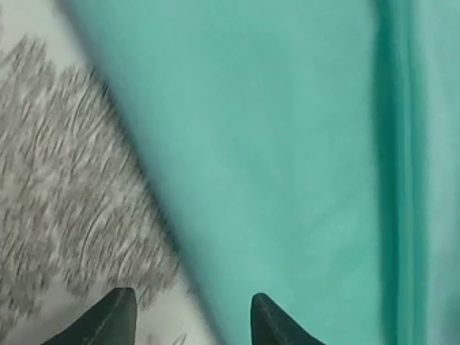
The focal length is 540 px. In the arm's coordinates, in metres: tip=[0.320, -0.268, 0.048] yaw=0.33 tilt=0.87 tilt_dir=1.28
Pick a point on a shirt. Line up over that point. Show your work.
Shirt: pixel (313, 113)
Spot straight below the gripper: (142, 281)
Error right in the picture ~ 0.064 m
Error up in the picture ~ 0.053 m
Picture right, in the arm's axes = (cos(yaw), sin(yaw)) = (cos(0.33), sin(0.33)) = (0.946, 0.324)
Picture up, in the arm's axes = (-sin(yaw), cos(yaw)) = (-0.324, 0.946)
Move = error right * picture right + error up * picture up = 0.064 * (0.946, 0.324) + 0.053 * (-0.324, 0.946) = (0.043, 0.071) m
Target = tip + move = (0.320, -0.268) + (0.043, 0.071) = (0.363, -0.197) m
Length of the move = sqrt(0.043**2 + 0.071**2) = 0.083 m
Lined up already (within 0.02 m)? 0.083 >= 0.02, so no
